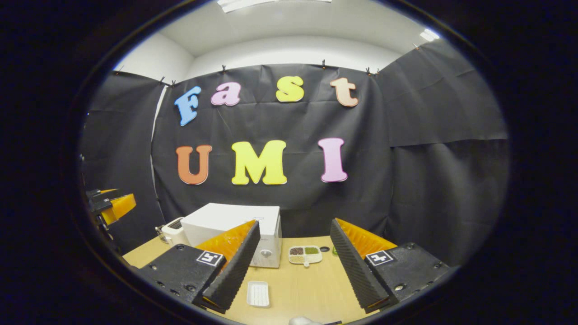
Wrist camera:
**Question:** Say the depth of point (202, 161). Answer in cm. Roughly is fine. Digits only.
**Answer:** 85

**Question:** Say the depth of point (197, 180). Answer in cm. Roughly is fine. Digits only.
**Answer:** 84

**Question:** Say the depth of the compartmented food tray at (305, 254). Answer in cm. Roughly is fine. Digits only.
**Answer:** 58

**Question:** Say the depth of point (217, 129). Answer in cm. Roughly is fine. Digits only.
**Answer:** 88

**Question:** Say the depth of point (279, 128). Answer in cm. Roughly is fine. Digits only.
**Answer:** 90

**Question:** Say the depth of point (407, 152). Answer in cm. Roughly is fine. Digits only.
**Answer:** 69

